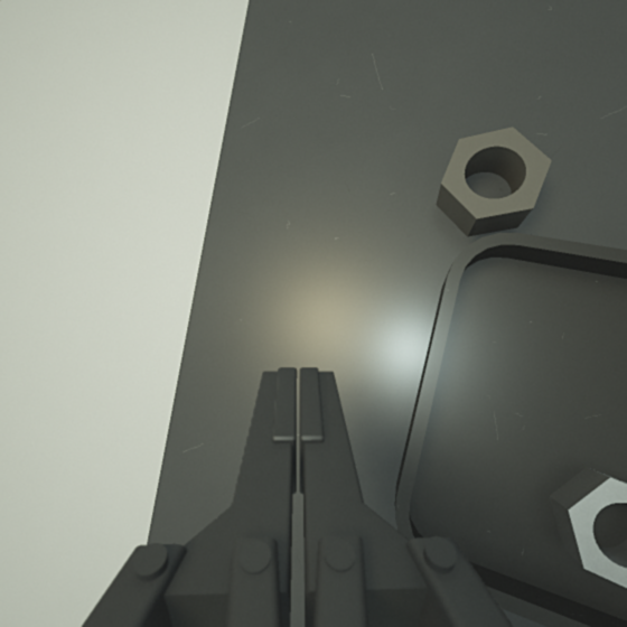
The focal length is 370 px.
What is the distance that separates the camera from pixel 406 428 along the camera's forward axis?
0.16 meters

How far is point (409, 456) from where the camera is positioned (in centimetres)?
14.4

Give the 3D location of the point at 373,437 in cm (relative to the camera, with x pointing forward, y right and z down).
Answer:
(16.7, 2.7, 5.6)

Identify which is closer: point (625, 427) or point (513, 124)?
point (625, 427)

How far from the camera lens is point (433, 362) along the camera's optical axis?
14.9 centimetres

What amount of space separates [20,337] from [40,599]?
5.56 inches

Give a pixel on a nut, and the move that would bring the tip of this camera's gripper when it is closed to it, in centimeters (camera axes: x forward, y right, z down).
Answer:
(503, 162), offset (6.2, 9.1, -9.1)

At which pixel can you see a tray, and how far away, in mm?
(523, 420), 152 mm

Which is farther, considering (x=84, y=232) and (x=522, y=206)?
(x=84, y=232)

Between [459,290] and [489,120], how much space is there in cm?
8.9

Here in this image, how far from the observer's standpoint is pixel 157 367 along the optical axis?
0.20 metres

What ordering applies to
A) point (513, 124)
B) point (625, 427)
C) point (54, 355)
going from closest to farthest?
point (625, 427), point (513, 124), point (54, 355)

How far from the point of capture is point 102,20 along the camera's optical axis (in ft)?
0.84

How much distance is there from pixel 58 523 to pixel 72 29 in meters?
0.32

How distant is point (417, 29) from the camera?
200mm

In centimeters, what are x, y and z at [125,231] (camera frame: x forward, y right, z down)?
(21.8, -11.2, -4.9)

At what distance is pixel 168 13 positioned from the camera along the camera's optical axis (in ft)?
0.80

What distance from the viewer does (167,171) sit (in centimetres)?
22.0

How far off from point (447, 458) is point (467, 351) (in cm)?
4.7
